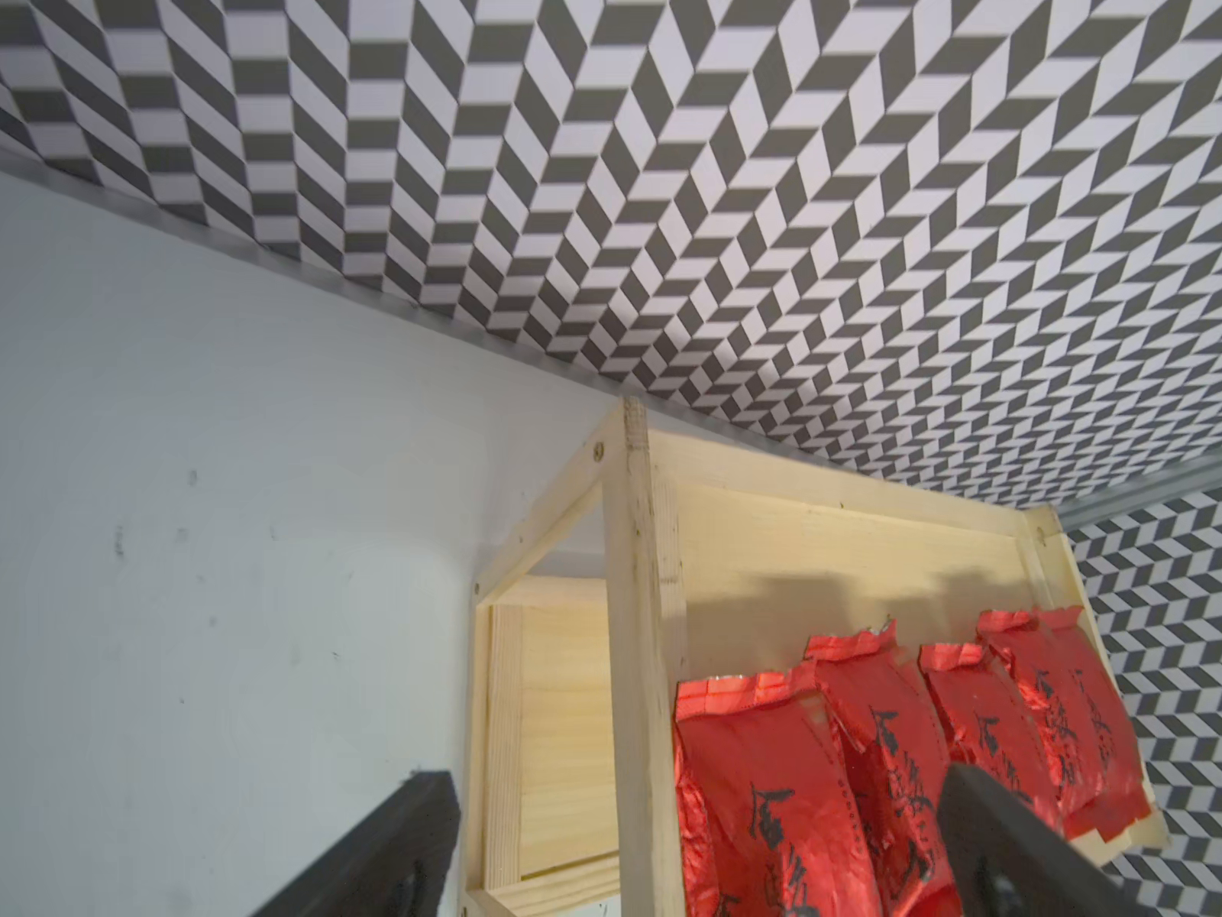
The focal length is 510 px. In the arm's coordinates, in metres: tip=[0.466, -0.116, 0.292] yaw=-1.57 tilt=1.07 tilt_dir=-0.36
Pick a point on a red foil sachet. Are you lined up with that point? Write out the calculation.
Red foil sachet: pixel (775, 854)
Going straight down, the gripper lands at: (420, 786)
Error right in the picture ≈ 0.052 m
Error up in the picture ≈ -0.015 m
Picture right, in the arm's axes = (cos(yaw), sin(yaw)) = (cos(-1.57), sin(-1.57)) = (0.001, -1.000)
Picture up, in the arm's axes = (-sin(yaw), cos(yaw)) = (1.000, 0.001)
Move = error right × picture right + error up × picture up = 0.052 × (0.001, -1.000) + (-0.015) × (1.000, 0.001) = (-0.015, -0.052) m
Target = tip + move = (0.466, -0.116) + (-0.015, -0.052) = (0.451, -0.168) m
Length of the move = √((-0.015)² + (-0.052)²) = 0.054 m
Lined up (within 0.02 m)? 0.054 ≥ 0.02, so no
